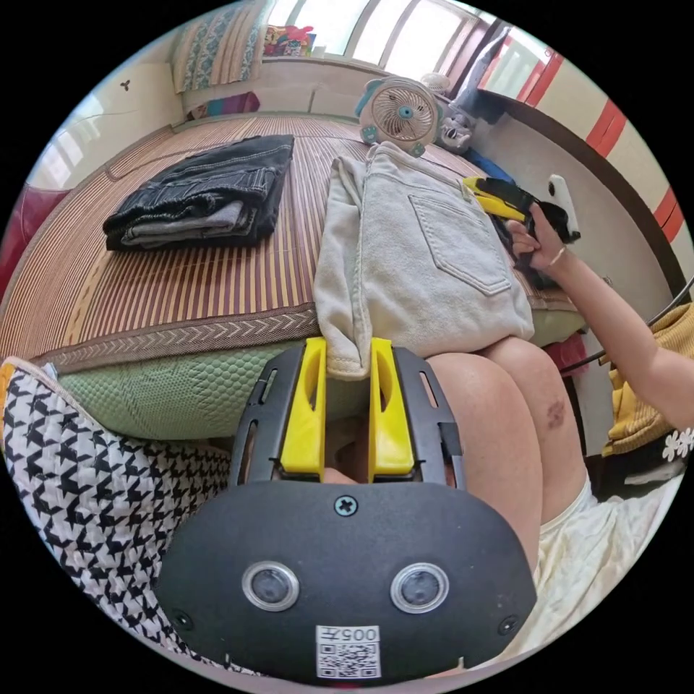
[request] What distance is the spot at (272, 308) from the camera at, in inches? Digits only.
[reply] 8.8
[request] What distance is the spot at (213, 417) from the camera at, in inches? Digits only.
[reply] 7.7
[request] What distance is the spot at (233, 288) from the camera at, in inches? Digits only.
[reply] 8.7
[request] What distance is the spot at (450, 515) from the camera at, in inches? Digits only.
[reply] 1.7
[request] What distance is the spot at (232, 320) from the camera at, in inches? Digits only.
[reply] 8.1
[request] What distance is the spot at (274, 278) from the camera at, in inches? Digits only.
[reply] 9.3
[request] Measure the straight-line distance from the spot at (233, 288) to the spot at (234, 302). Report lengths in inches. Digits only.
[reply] 0.9
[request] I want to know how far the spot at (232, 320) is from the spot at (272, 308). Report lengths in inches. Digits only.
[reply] 1.9
